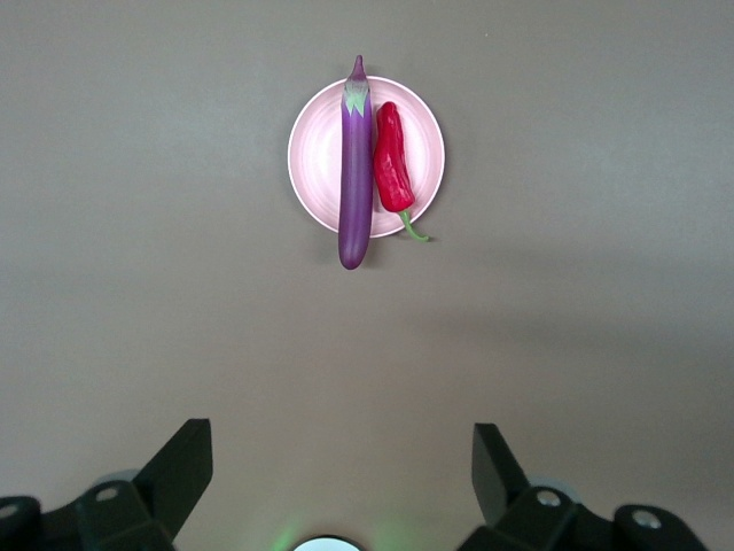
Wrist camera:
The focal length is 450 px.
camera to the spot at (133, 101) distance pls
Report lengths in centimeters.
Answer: Estimated at 58.3 cm.
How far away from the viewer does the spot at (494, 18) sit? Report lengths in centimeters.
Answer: About 54.1 cm from the camera.
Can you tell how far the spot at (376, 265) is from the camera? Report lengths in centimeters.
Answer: Roughly 61.1 cm from the viewpoint.
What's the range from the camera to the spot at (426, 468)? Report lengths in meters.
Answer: The depth is 0.665 m.
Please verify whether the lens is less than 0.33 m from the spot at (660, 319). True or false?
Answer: false
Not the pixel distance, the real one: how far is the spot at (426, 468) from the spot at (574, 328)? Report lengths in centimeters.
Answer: About 29.7 cm, straight-line.
